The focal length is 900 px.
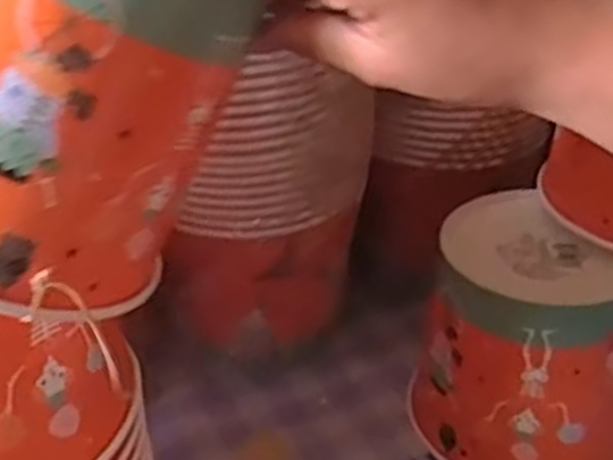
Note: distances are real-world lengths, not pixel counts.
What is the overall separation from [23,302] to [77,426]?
8.6 centimetres

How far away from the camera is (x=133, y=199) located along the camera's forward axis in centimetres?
32.8

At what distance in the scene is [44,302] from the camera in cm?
32.1

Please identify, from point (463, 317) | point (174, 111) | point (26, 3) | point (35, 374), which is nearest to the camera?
point (26, 3)

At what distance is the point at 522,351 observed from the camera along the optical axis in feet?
1.722

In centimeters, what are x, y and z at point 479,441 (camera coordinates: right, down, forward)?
(10.8, 13.2, 56.5)

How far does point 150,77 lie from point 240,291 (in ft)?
1.105

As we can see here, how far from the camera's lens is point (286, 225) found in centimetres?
58.3

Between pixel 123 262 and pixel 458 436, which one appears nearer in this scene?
pixel 123 262

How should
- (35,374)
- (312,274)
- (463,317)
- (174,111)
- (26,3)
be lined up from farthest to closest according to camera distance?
(312,274), (463,317), (35,374), (174,111), (26,3)

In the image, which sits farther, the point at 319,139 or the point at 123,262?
the point at 319,139

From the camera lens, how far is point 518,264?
0.563 m

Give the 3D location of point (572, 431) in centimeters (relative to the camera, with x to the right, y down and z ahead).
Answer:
(16.0, 12.1, 54.4)

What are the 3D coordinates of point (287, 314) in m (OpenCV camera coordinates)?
(-0.013, 0.059, 0.632)

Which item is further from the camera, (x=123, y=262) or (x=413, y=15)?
(x=123, y=262)

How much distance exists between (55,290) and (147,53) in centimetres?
9.0

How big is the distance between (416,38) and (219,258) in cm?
35.3

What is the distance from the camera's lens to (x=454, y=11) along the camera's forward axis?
11.42 inches

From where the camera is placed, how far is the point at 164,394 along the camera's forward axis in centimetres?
64.1

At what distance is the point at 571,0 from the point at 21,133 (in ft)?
0.618

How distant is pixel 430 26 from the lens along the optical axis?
0.293 m

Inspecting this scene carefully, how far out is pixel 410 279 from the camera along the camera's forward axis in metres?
0.733

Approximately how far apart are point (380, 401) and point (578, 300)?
183 mm
